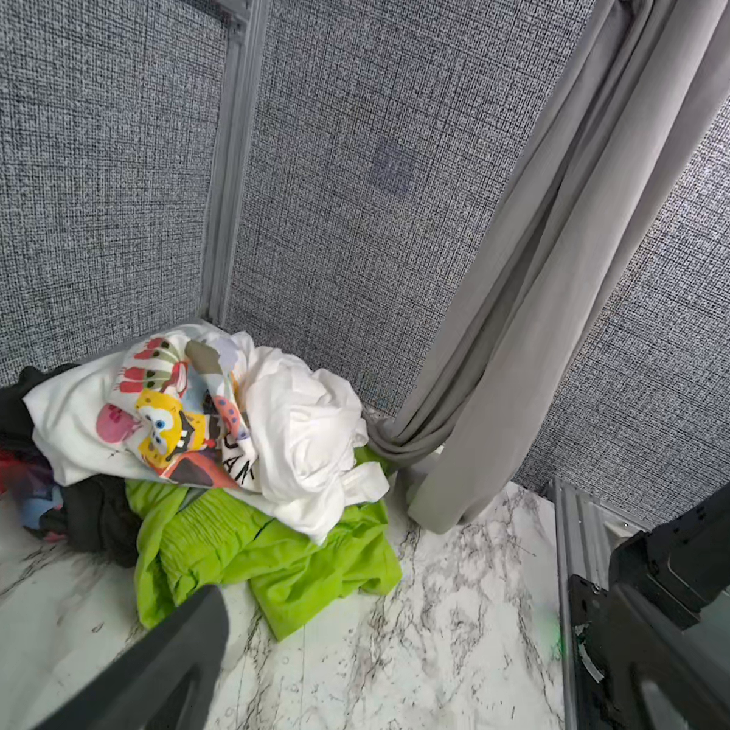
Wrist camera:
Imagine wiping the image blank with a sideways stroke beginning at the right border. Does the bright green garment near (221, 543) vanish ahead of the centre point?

no

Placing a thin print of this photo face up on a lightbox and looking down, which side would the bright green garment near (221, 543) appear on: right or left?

left

